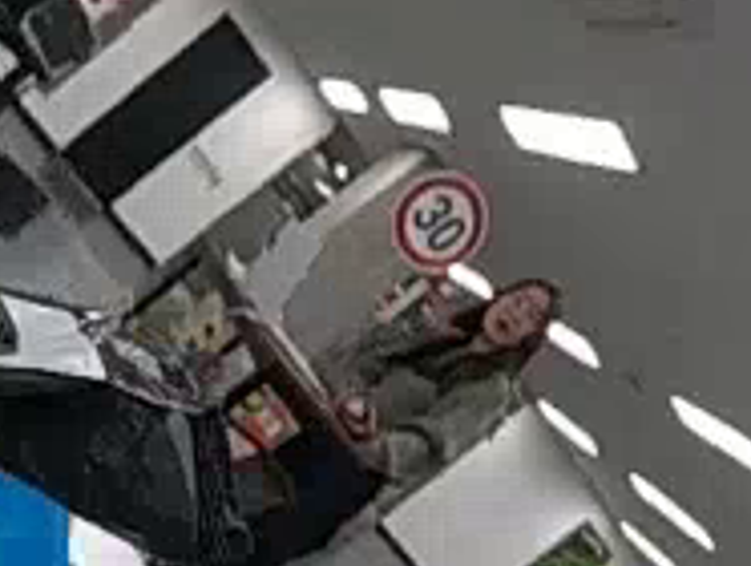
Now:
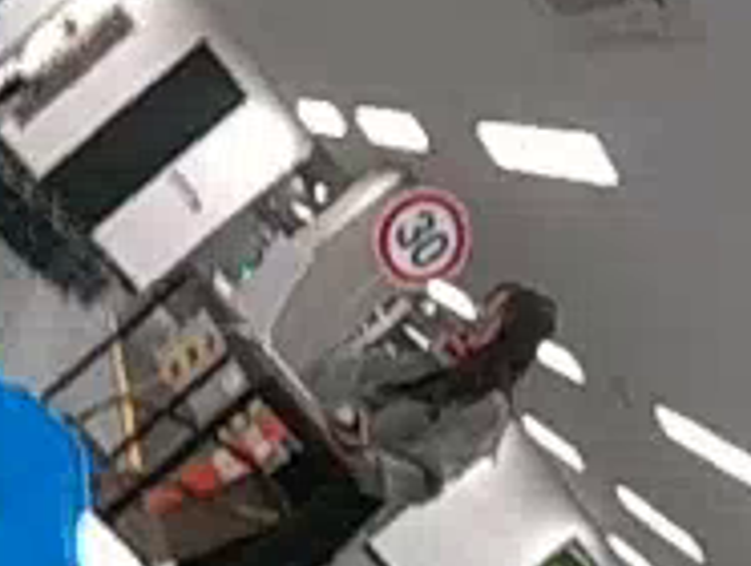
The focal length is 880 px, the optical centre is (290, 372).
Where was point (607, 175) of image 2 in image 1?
[627, 162]
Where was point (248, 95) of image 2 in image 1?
[271, 71]
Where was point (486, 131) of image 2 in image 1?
[509, 115]
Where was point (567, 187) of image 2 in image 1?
[586, 173]
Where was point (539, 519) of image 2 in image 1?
[551, 502]
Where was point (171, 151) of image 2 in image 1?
[193, 125]
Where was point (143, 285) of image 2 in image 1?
[161, 259]
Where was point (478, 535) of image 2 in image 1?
[489, 516]
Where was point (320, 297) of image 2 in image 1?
[336, 277]
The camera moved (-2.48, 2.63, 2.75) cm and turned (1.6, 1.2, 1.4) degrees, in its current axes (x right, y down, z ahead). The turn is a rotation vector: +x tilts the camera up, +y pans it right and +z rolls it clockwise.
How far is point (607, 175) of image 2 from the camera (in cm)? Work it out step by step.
In image 1: (627, 162)
Lens distortion: small
With the camera's turn undone = (627, 162) rotated by (-1.6, -1.2, -1.4) degrees = (599, 181)
Disparity in x = 599 - 607 = -8 px, too small to triangulate
Depth by eye ≈ 396.8 cm
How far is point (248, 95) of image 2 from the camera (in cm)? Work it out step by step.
In image 1: (271, 71)
Lens distortion: small
With the camera's turn undone = (271, 71) rotated by (-1.6, -1.2, -1.4) degrees = (246, 99)
Disparity in y = 99 - 95 = 4 px, too small to triangulate
Depth by eye ≈ 726.3 cm
